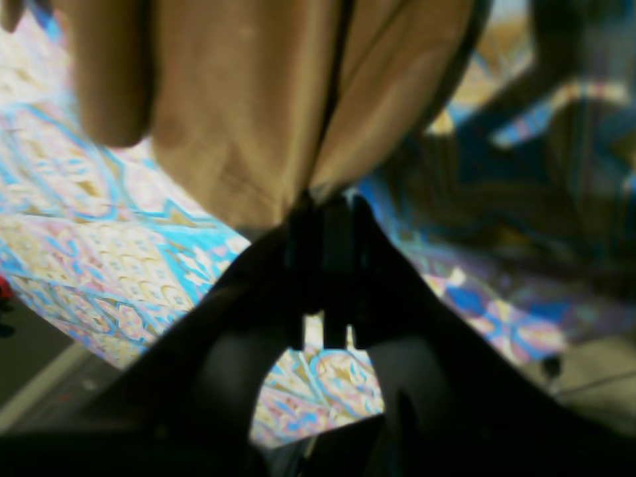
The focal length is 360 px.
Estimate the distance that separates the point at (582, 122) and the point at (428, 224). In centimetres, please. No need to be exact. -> 6 centimeters
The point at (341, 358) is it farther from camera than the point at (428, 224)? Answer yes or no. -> Yes
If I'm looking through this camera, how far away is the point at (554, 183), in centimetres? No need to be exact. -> 12 centimeters
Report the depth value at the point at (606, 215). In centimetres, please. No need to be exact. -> 11 centimeters
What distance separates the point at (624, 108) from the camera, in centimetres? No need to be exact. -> 10 centimeters
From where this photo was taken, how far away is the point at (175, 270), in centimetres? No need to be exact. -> 27 centimeters
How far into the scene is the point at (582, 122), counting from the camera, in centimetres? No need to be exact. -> 10 centimeters
